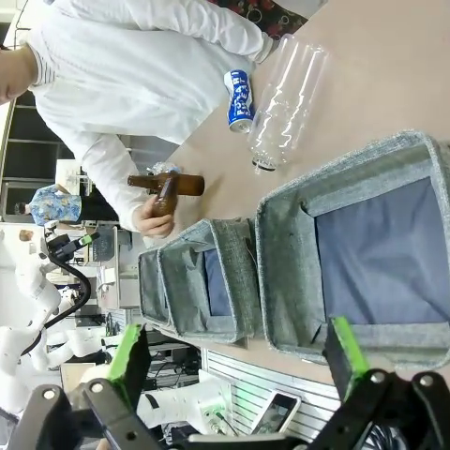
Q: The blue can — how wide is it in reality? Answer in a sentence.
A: Side to side, the width of the blue can is about 4.7 centimeters.
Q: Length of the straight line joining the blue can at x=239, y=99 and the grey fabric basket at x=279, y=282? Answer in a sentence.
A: The blue can and the grey fabric basket sit about 37.2 centimeters from each other.
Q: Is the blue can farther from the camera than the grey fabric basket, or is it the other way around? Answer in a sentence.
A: Of the blue can and the grey fabric basket, the more distant from the viewpoint is the blue can.
